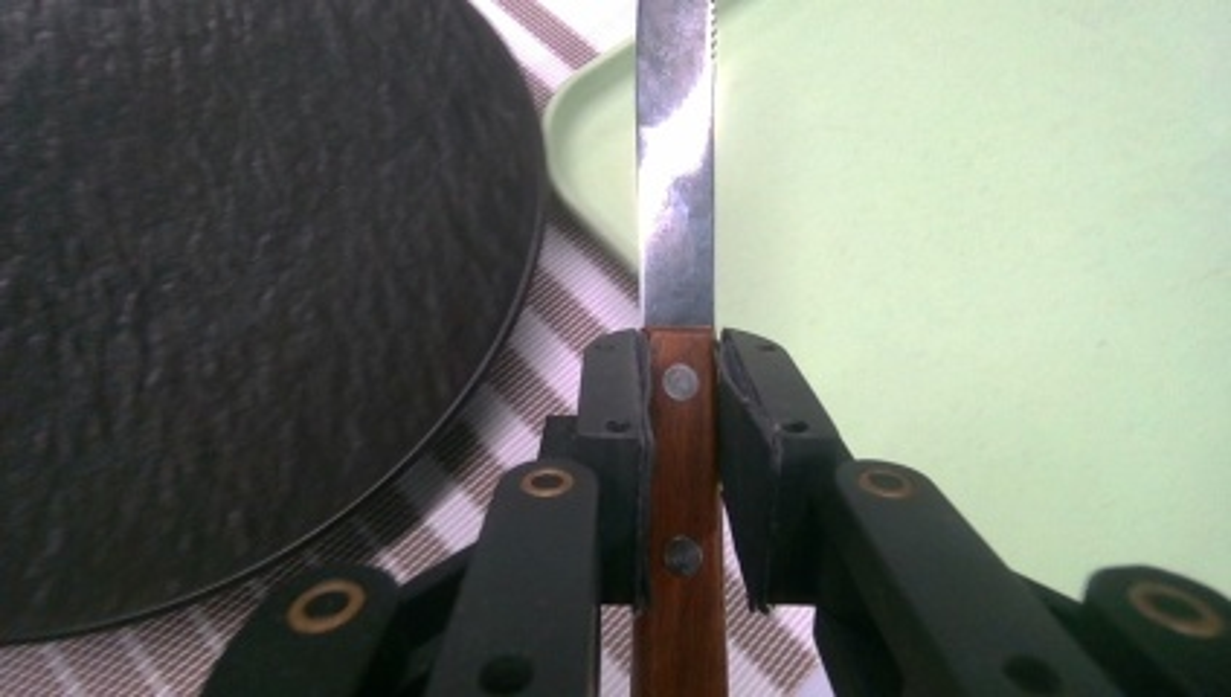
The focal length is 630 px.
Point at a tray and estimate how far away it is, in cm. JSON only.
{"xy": [976, 149], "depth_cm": 20.6}
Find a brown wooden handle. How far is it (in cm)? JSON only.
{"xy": [680, 620], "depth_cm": 8.8}
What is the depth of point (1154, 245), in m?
0.20
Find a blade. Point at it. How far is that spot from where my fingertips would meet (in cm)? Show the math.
Where the fingertips would meet: pixel (670, 390), depth ≈ 11.4 cm
Blade: pixel (677, 164), depth ≈ 10.5 cm
Ahead = object depth - fingertip depth = 10.5 - 11.4 = -0.9 cm
Right of the fingertips ≈ 0.1 cm
Down from the fingertips ≈ -3.8 cm
Straight-line distance = √(ahead² + right² + down²) = √((-0.9)² + 0.1² + (-3.8)²) = 3.9 cm
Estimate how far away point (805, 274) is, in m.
0.18
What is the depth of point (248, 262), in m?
0.17
